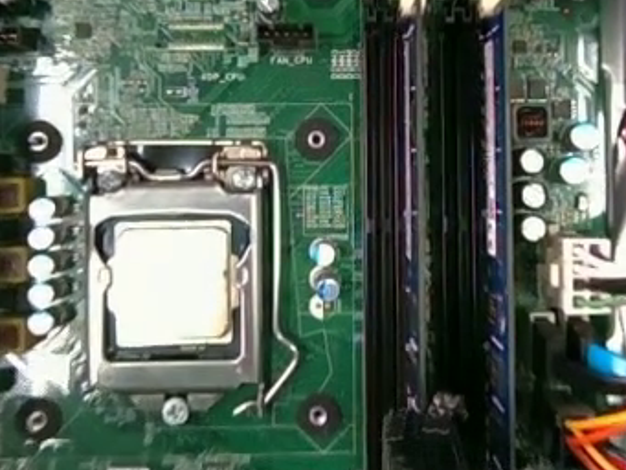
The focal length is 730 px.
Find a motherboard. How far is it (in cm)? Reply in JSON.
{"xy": [144, 228], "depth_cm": 19.3}
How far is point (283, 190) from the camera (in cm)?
20.0
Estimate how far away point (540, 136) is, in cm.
19.7
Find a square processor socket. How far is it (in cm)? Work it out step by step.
Location: (171, 296)
Edges: (171, 221), (171, 346)
Span in pixels = 346 − 221 = 125 px
Physical span ≈ 3.3 cm
Distance from the camera = focal length × physical span / span in pixels = 730 × 3.3 / 125 = 19.3 cm
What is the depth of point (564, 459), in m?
0.185
